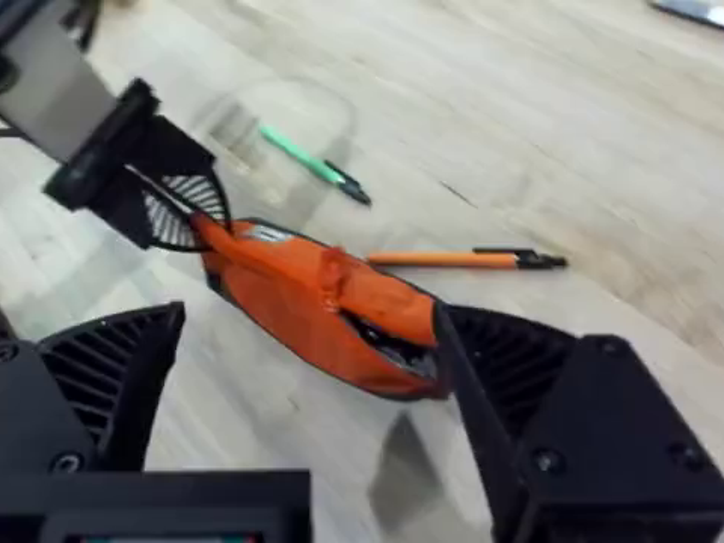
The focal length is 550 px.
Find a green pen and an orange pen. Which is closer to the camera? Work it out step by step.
Green pen: pixel (322, 168), depth ≈ 49.1 cm
Orange pen: pixel (500, 258), depth ≈ 40.2 cm
Depths: 40.2 < 49.1
Closer to the camera: orange pen
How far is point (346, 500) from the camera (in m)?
0.395
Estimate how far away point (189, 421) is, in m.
0.464
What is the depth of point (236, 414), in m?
0.450
